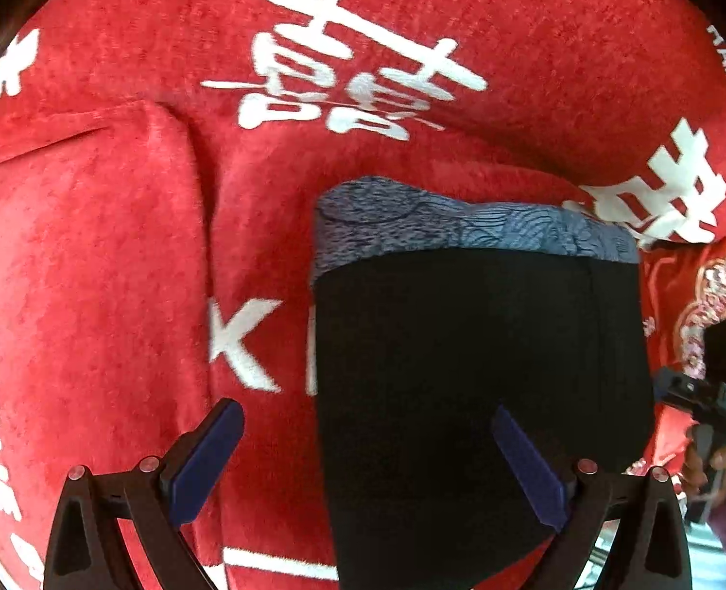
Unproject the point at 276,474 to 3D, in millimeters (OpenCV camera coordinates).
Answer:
(-49, 100, 142)

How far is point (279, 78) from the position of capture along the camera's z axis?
0.165 m

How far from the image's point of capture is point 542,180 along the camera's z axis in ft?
0.730

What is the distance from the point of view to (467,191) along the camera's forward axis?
0.198 metres

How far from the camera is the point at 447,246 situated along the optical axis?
0.130 meters

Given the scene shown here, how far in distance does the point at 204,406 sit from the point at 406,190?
16.0 cm

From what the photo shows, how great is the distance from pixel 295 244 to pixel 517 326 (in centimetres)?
13.1

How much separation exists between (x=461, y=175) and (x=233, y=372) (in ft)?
0.673

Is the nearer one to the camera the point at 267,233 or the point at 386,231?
the point at 386,231

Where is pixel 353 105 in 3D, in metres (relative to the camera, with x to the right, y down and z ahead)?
(-0.008, -0.150, 0.202)

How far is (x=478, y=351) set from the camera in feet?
0.395

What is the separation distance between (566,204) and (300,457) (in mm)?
342

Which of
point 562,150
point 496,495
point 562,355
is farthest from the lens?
point 562,150

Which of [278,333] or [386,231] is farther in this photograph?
[278,333]

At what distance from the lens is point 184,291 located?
0.519ft

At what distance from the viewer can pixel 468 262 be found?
0.130 m

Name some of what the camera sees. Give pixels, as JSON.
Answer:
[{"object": "blue-grey patterned band", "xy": [460, 226]}]

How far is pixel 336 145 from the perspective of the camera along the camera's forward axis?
0.669 feet
